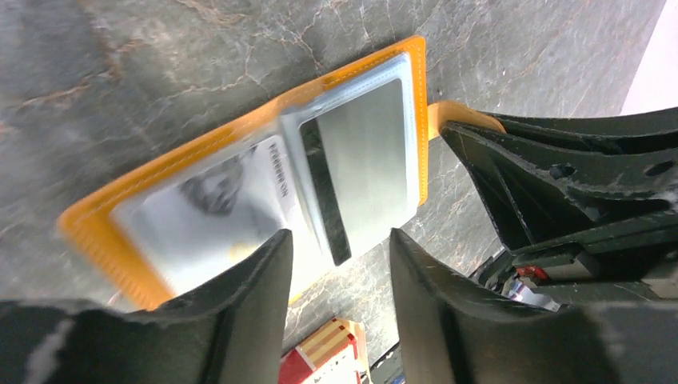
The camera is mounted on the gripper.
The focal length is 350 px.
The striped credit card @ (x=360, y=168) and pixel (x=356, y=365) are 14.2 centimeters apart.
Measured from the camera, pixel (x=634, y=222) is 10.4 centimeters away.
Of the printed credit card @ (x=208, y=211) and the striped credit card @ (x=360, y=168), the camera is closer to the printed credit card.
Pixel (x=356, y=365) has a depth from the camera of 22.9 centimeters.
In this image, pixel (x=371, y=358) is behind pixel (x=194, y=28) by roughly 18.7 centimeters.
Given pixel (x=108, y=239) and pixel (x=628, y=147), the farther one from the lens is pixel (x=628, y=147).
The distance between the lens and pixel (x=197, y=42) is 10.8 centimeters.
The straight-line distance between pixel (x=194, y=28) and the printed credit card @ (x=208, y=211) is 6.0 centimeters.
